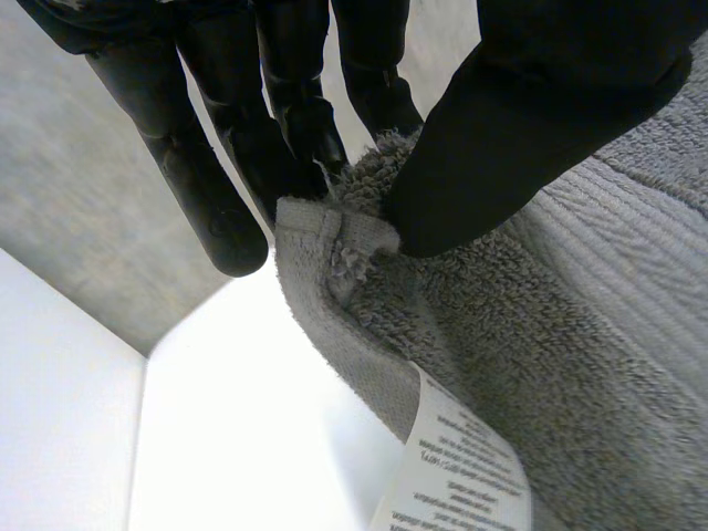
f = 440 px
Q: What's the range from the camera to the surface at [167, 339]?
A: 662 millimetres.
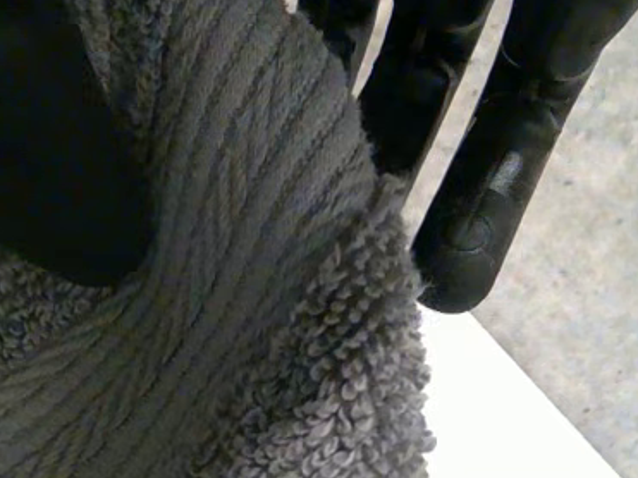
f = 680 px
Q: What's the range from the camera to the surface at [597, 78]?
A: 598 millimetres.
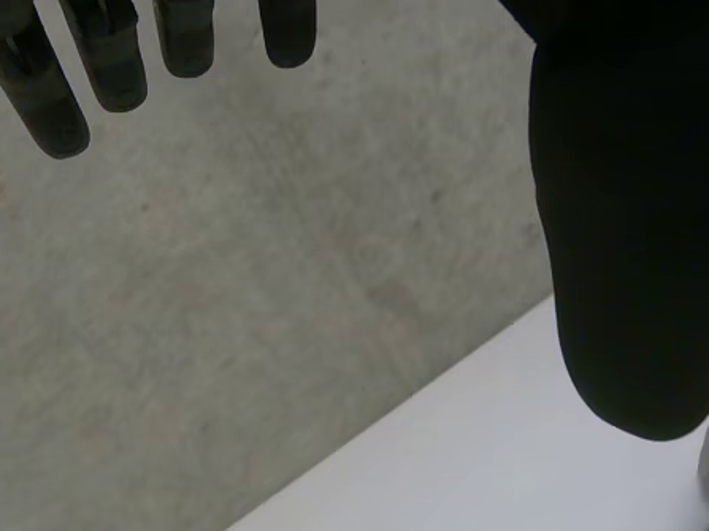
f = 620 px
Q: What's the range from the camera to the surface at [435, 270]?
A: 692 millimetres.
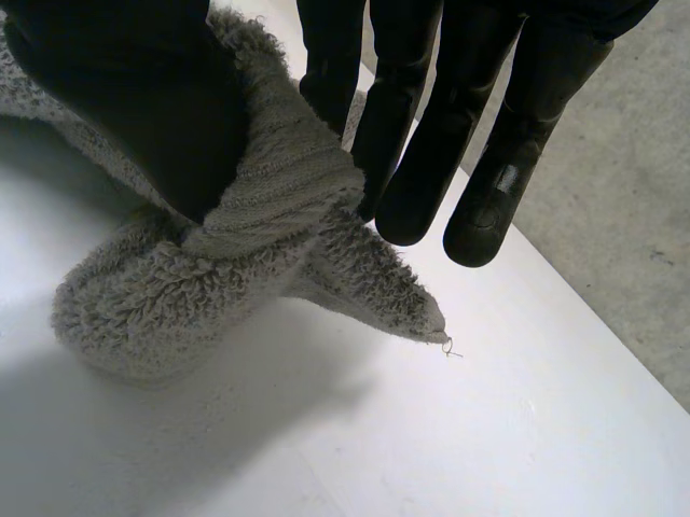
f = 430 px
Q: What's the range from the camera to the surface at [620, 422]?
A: 426 millimetres.
